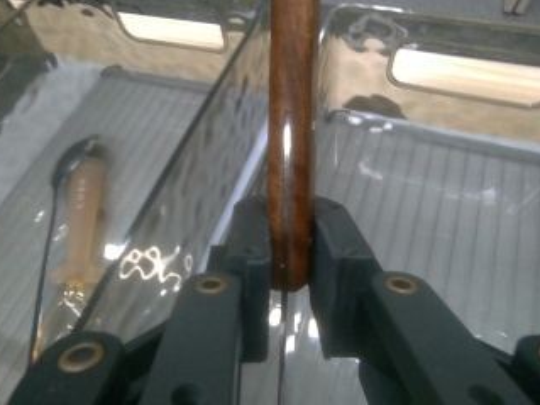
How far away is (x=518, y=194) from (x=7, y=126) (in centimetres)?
31.6

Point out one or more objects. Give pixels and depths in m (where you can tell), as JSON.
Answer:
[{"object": "spoon", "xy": [77, 209], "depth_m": 0.211}, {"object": "slim brown wooden handle", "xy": [293, 126]}]

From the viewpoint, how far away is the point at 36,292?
0.205 metres

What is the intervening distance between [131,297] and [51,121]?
0.185m

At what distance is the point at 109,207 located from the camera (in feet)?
0.756

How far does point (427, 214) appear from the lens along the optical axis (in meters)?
0.214

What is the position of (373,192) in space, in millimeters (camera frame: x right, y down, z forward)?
(62, -6, 224)

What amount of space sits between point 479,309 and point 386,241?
0.179 ft

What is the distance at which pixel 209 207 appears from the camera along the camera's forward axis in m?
0.197

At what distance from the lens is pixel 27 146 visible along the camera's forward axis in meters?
0.247

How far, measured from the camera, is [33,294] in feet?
0.672

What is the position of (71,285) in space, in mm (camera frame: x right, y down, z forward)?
(-109, 45, 196)

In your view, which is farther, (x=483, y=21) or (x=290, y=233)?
(x=483, y=21)

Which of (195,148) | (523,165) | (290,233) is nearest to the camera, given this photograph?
(290,233)

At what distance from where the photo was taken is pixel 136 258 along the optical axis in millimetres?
139

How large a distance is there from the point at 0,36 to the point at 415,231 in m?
0.271

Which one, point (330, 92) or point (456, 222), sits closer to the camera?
point (456, 222)

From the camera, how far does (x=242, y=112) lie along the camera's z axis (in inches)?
8.21
